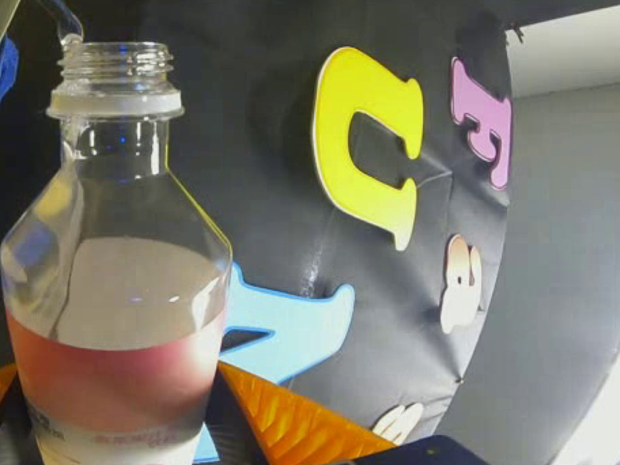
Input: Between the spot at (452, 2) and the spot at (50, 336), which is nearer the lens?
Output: the spot at (50, 336)
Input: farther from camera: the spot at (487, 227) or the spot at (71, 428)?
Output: the spot at (487, 227)
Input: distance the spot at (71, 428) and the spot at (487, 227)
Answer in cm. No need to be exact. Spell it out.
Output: one hundred twenty-six centimetres
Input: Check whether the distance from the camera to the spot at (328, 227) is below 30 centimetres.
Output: nope
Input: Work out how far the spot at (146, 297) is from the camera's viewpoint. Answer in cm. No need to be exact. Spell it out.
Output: eight centimetres
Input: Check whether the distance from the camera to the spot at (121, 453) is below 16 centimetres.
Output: yep
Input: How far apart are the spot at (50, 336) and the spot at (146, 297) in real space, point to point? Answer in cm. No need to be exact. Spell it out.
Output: two centimetres
